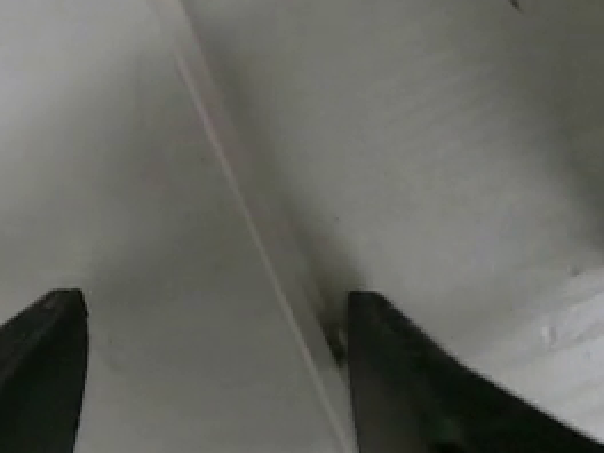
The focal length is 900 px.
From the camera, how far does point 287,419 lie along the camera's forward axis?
0.159 m

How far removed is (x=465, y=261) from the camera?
0.492 ft

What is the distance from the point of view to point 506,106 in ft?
0.468

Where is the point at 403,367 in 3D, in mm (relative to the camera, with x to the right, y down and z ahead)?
(12, 16, 106)

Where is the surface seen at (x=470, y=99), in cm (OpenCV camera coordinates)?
(2.6, -2.0, 14.2)

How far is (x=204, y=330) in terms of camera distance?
0.510 feet

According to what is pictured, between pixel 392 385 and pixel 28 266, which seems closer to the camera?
pixel 392 385

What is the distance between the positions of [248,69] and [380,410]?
2.40 inches

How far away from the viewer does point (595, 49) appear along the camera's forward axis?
5.49 inches

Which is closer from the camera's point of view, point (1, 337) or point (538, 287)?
point (1, 337)

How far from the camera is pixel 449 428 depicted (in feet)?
0.286

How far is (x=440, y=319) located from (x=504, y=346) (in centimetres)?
1.2

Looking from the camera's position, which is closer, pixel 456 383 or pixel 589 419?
pixel 456 383

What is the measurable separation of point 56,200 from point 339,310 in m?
0.052

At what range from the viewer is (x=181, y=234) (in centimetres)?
15.1

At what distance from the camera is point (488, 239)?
0.149m

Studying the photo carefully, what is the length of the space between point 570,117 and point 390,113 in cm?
2.8

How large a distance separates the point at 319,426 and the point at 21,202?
0.065 m

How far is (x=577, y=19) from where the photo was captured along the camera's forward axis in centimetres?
13.8

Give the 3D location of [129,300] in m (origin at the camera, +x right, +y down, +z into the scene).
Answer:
(-0.030, 0.013, 0.155)

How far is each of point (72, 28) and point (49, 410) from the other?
0.201 ft
